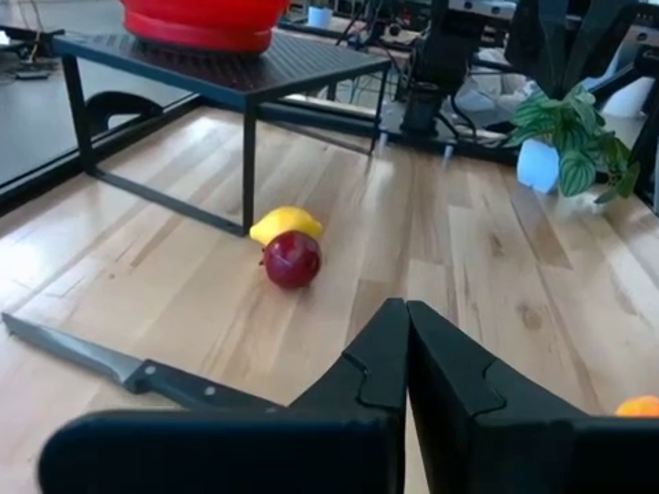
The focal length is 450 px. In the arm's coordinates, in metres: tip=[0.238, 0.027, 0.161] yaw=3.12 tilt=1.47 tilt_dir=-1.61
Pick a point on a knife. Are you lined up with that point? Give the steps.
Knife: at (146, 376)
Where the gripper would land if lowered straight down: below the picture
Error right in the picture ~ -0.120 m
Error up in the picture ~ 0.111 m
Picture right, in the arm's axes = (cos(yaw), sin(yaw)) = (cos(3.12), sin(3.12)) = (-1.000, 0.022)
Picture up, in the arm's axes = (-sin(yaw), cos(yaw)) = (-0.022, -1.000)
Move = error right * picture right + error up * picture up = -0.120 * (-1.000, 0.022) + 0.111 * (-0.022, -1.000) = (0.118, -0.114) m
New position = tip + move = (0.238, 0.027) + (0.118, -0.114) = (0.356, -0.087) m
Distance to move = sqrt(0.118**2 + (-0.114)**2) = 0.164 m
Lined up (within 0.02 m)? 0.164 >= 0.02, so no
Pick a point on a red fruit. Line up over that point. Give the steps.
Red fruit: at (293, 253)
Where the gripper would land if lowered straight down: below the picture
Error right in the picture ~ -0.053 m
Error up in the picture ~ 0.227 m
Picture right, in the arm's axes = (cos(yaw), sin(yaw)) = (cos(3.12), sin(3.12)) = (-1.000, 0.022)
Picture up, in the arm's axes = (-sin(yaw), cos(yaw)) = (-0.022, -1.000)
Move = error right * picture right + error up * picture up = -0.053 * (-1.000, 0.022) + 0.227 * (-0.022, -1.000) = (0.048, -0.228) m
New position = tip + move = (0.238, 0.027) + (0.048, -0.228) = (0.286, -0.201) m
Distance to move = sqrt(0.048**2 + (-0.228)**2) = 0.233 m
Lined up to begin with (within 0.02 m)? 0.233 >= 0.02, so no
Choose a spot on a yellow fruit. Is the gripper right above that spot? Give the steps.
Yellow fruit: at (286, 218)
Where the gripper would land if lowered straight down: below the picture
Error right in the picture ~ -0.067 m
Error up in the picture ~ 0.281 m
Picture right, in the arm's axes = (cos(yaw), sin(yaw)) = (cos(3.12), sin(3.12)) = (-1.000, 0.022)
Picture up, in the arm's axes = (-sin(yaw), cos(yaw)) = (-0.022, -1.000)
Move = error right * picture right + error up * picture up = -0.067 * (-1.000, 0.022) + 0.281 * (-0.022, -1.000) = (0.061, -0.282) m
New position = tip + move = (0.238, 0.027) + (0.061, -0.282) = (0.299, -0.255) m
Distance to move = sqrt(0.061**2 + (-0.282)**2) = 0.289 m
Lined up (within 0.02 m)? 0.289 >= 0.02, so no
